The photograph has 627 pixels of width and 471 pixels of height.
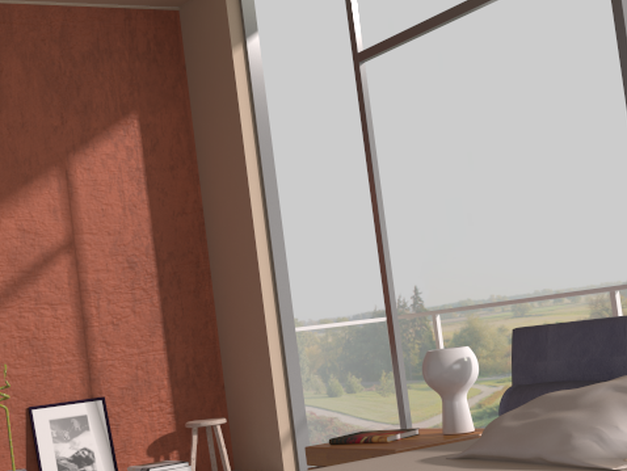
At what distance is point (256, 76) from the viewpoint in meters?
6.80

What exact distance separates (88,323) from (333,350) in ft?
55.9

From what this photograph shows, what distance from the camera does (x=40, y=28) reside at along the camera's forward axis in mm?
6755

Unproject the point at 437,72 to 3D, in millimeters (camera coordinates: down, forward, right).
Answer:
(-3249, 23699, 2465)

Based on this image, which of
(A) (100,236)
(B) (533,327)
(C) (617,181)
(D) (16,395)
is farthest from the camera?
(C) (617,181)

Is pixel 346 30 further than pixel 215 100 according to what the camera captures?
Yes

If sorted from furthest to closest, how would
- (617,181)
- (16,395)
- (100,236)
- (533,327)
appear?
1. (617,181)
2. (100,236)
3. (16,395)
4. (533,327)

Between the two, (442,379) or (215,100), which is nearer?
(442,379)

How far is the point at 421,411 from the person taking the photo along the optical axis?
2323cm

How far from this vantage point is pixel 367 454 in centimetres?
448

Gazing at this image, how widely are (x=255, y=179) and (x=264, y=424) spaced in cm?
142

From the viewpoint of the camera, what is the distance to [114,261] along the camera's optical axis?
680 centimetres

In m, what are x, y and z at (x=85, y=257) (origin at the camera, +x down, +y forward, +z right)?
(0.13, 6.70, -1.33)

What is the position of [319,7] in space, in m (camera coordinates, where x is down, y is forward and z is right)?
(-4.66, 24.05, 0.11)

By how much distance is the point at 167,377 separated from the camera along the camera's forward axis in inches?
271

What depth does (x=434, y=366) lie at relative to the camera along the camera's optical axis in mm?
4611

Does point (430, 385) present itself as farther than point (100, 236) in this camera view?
No

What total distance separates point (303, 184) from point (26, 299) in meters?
17.5

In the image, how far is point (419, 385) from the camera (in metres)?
23.3

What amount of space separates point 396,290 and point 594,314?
3838 mm

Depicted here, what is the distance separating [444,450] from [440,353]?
62 centimetres

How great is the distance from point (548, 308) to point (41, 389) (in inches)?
700

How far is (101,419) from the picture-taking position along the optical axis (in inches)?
259
